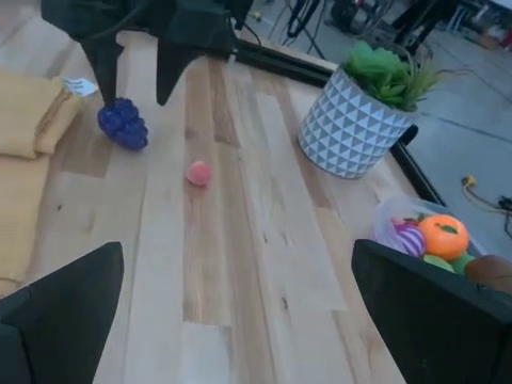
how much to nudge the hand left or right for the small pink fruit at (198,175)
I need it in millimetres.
left: 19mm
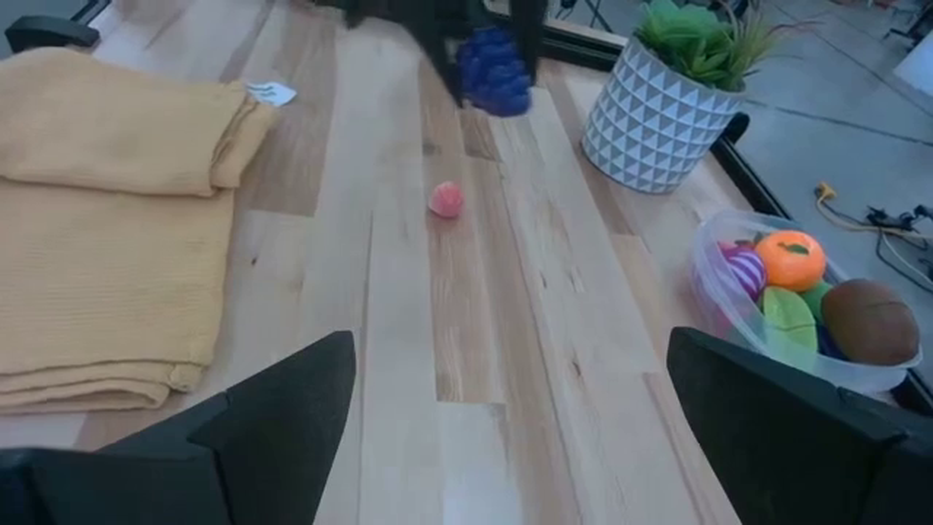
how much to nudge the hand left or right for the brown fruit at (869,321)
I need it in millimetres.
right: 280mm
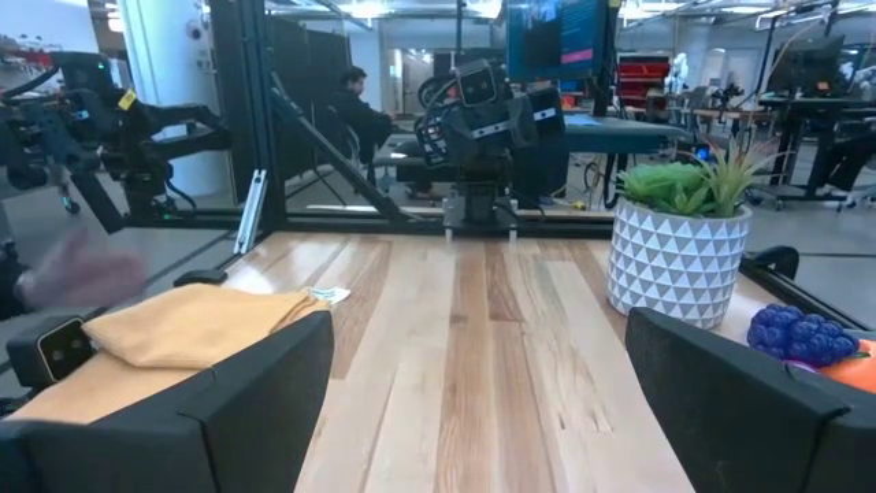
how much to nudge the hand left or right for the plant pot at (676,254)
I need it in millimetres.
right: 224mm
